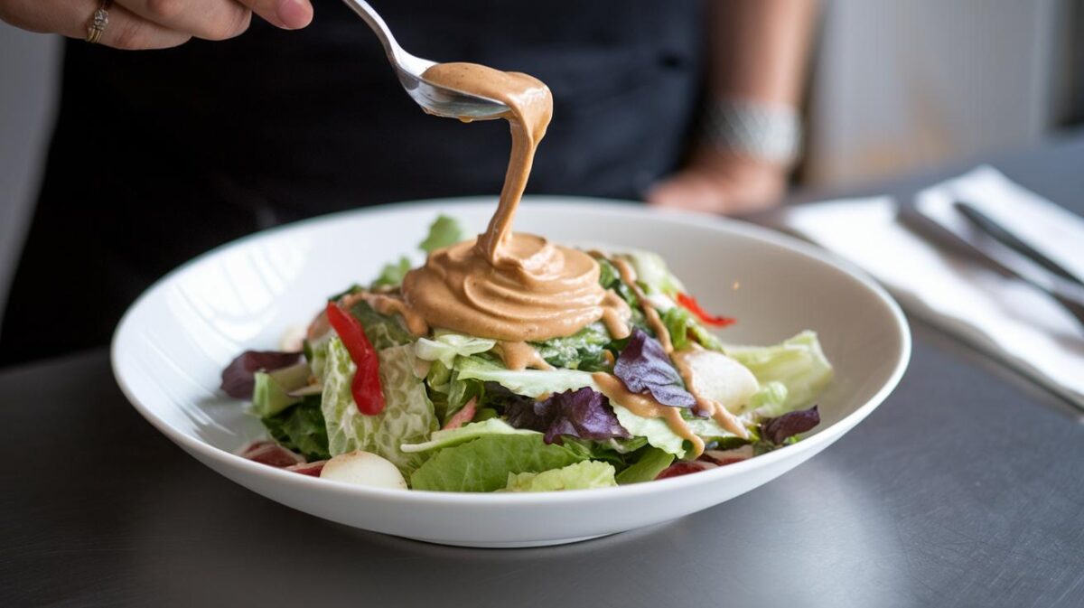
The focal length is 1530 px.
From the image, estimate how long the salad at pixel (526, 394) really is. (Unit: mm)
Maybe 188 millimeters.

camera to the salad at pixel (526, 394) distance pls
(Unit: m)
That's 0.468 meters.

